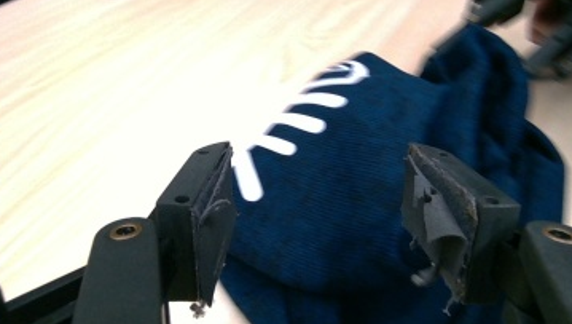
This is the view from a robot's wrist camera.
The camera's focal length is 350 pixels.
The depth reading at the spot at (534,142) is 24 cm.
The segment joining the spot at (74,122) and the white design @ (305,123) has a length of 19 cm.
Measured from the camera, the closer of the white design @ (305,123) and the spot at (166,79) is the white design @ (305,123).
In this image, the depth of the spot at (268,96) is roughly 29 cm.
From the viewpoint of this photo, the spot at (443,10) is 39 cm away.
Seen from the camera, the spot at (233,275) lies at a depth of 19 cm.
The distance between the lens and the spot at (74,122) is 28 cm.
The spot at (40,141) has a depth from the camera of 26 cm.
